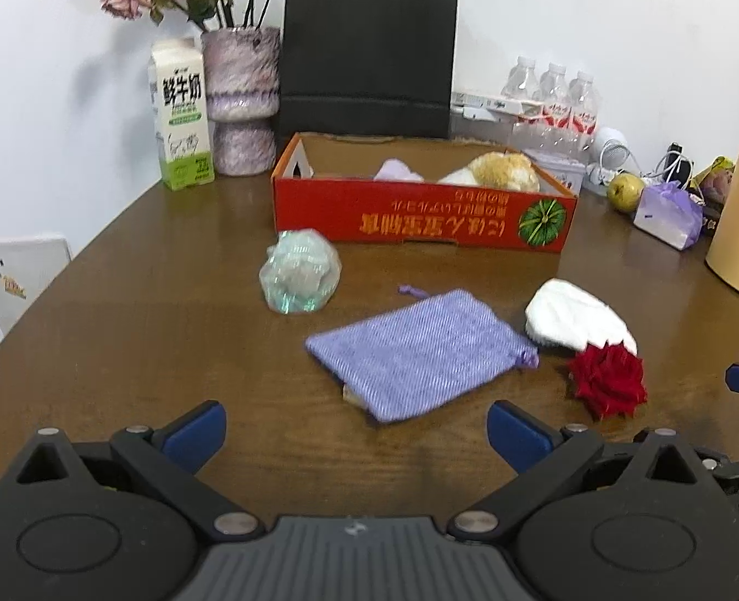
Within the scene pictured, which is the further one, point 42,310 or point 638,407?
point 42,310

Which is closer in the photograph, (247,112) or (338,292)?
(338,292)

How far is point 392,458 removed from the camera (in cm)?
21.5

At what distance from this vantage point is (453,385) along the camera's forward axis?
9.87 inches

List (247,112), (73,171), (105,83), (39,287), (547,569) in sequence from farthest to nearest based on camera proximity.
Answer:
(39,287)
(73,171)
(105,83)
(247,112)
(547,569)

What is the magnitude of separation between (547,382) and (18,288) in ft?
4.057

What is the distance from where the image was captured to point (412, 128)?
58.0 cm

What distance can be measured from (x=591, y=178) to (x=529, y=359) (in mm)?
595

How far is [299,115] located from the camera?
566mm

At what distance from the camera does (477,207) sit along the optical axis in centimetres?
40.6

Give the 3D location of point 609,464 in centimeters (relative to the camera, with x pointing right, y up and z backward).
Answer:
(5.8, -3.9, -8.1)

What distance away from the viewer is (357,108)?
0.564 meters

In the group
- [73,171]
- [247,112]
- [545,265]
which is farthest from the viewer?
[73,171]

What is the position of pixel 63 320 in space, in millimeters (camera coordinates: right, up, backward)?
(-275, -18, -294)

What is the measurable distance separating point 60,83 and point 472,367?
2.989ft

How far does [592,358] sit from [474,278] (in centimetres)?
15.2

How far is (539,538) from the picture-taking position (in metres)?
0.052

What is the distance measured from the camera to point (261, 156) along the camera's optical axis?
0.612 meters

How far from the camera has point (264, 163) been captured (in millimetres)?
622

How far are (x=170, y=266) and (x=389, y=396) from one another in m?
0.268

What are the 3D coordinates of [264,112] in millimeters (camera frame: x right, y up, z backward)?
(-157, 285, -561)

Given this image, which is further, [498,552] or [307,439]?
[307,439]

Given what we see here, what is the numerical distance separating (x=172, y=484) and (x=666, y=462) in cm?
11.2
